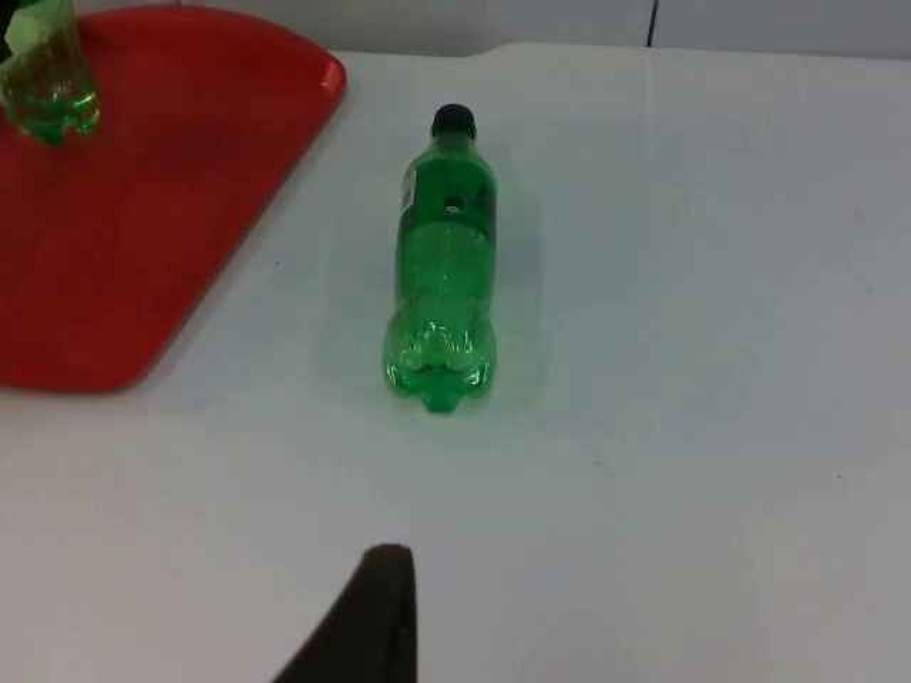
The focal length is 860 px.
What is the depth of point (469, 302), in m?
0.466
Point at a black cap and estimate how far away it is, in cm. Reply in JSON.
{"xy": [453, 117], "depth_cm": 59.5}
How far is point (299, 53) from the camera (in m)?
0.680
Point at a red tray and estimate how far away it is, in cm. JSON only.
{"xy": [124, 216], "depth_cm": 58.7}
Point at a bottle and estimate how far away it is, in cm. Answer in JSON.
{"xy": [441, 345], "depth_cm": 44.9}
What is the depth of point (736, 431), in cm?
47.2
